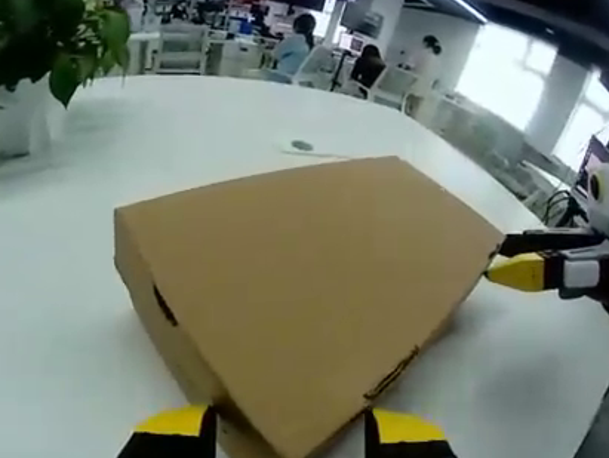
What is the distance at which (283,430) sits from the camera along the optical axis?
88 millimetres

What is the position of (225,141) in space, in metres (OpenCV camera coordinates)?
(-0.125, -0.143, 0.480)

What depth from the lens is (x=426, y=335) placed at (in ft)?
0.440

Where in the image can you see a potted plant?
[28,36]

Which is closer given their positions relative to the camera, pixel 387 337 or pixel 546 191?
pixel 387 337

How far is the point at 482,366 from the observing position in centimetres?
24.7

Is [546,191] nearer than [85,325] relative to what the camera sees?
No

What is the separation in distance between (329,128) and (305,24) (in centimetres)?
224.7

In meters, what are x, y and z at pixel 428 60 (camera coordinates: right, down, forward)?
(1.334, -1.853, 2.827)

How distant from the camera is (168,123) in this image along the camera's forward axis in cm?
50.2

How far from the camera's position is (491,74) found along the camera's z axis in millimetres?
3744

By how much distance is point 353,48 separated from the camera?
3.208 meters

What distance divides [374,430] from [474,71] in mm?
5365

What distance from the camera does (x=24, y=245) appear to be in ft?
0.699

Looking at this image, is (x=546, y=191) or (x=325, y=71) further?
(x=325, y=71)

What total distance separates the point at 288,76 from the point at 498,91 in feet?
11.184

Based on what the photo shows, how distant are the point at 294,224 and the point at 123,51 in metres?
0.469

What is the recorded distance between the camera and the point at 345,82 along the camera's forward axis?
3171 millimetres
